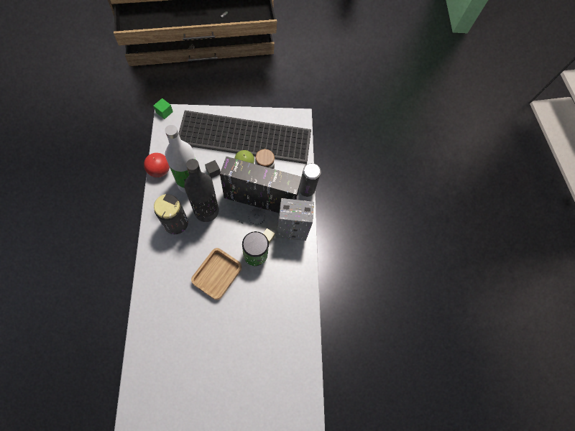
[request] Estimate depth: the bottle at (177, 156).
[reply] The bottle at (177, 156) has a depth from the camera of 107.8 cm.
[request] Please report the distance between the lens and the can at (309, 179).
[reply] The camera sees the can at (309, 179) at a depth of 118.3 cm.
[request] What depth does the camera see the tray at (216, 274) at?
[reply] The distance from the camera to the tray at (216, 274) comes out to 118.4 cm.
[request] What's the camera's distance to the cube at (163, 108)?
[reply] The cube at (163, 108) appears at a camera distance of 133.0 cm.
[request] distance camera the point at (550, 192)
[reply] The distance from the camera to the point at (550, 192) comes out to 209.8 cm.
